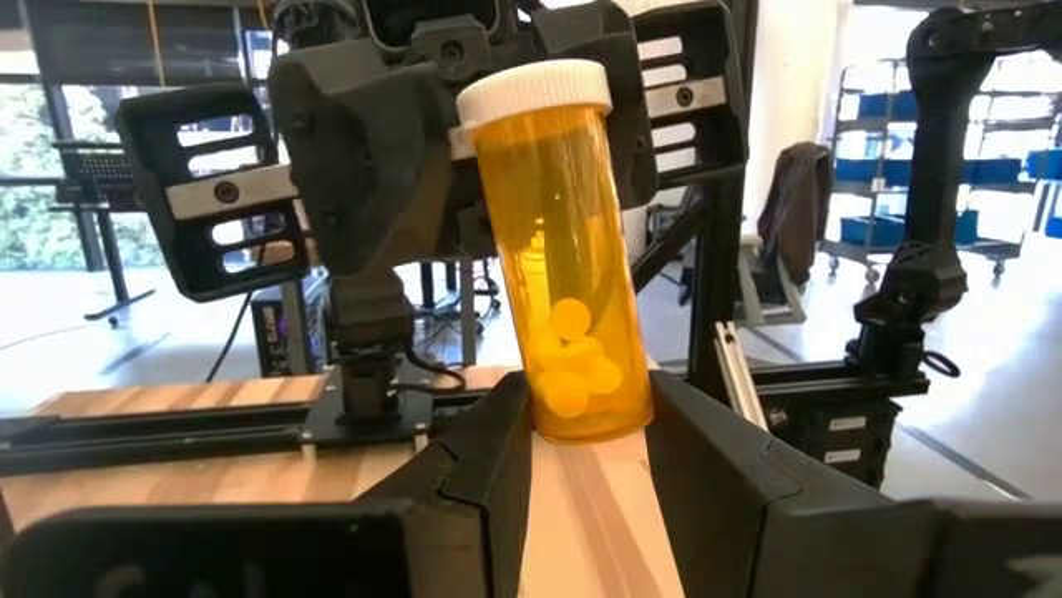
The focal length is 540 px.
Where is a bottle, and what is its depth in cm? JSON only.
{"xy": [533, 110], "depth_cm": 9.1}
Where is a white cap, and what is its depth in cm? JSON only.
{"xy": [551, 83], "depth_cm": 9.1}
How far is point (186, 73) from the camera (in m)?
3.601
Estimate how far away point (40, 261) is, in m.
3.761
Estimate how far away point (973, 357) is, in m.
2.964
